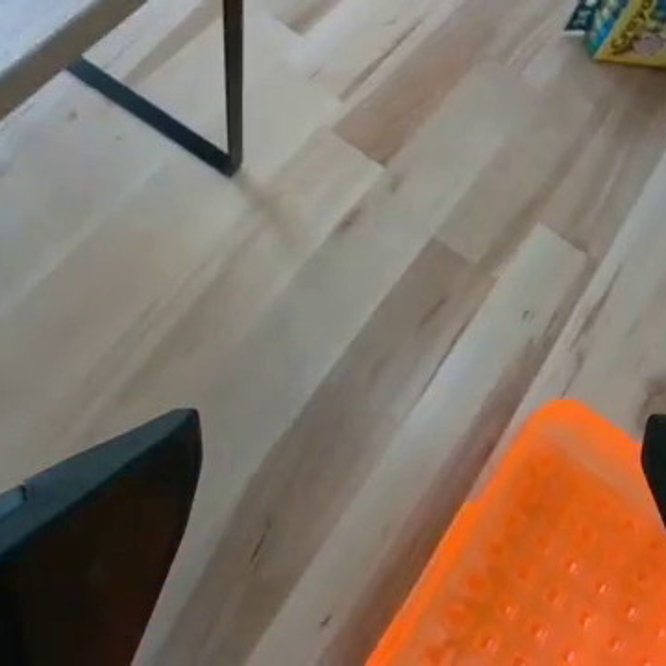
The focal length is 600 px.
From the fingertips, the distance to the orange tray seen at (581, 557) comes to 21.0 cm.
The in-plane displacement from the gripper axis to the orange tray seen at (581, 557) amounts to 8.4 cm to the right and 13.8 cm down.
